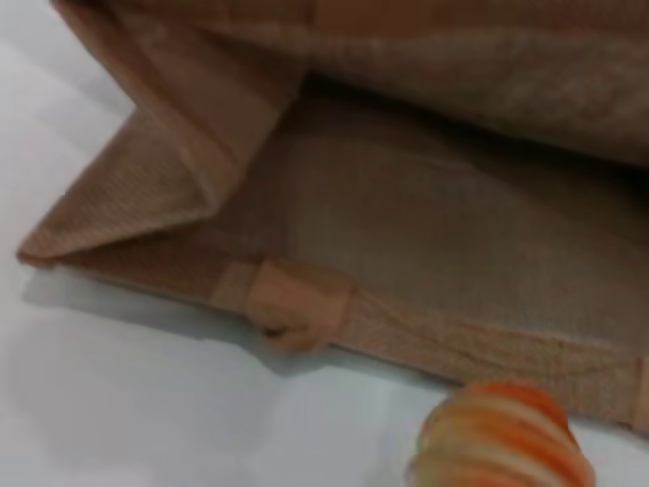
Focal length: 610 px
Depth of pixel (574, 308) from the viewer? 24.9 cm
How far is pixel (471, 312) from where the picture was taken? 24.2 cm
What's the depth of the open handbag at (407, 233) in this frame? 26.3 cm
